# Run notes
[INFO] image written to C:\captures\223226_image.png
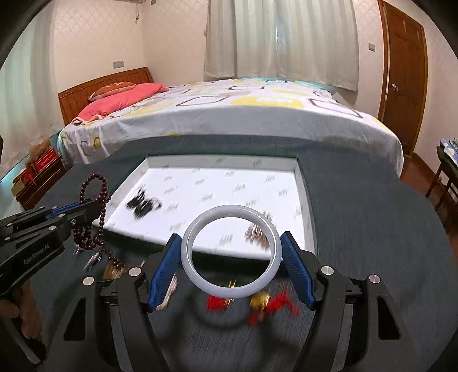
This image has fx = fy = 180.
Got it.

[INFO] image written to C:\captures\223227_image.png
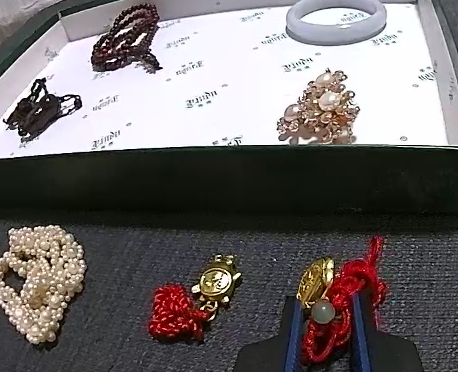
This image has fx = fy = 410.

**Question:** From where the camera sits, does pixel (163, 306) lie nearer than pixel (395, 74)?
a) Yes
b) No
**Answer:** a

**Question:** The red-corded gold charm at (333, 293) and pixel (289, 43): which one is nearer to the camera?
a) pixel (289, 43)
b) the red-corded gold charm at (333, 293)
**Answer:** b

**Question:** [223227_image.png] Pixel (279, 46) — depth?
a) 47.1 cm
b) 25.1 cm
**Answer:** b

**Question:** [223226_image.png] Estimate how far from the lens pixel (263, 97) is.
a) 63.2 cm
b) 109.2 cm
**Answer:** a

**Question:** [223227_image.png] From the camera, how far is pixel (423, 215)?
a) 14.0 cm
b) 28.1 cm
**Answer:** a

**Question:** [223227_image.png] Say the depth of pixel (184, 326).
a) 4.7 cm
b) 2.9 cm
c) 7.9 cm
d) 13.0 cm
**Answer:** d

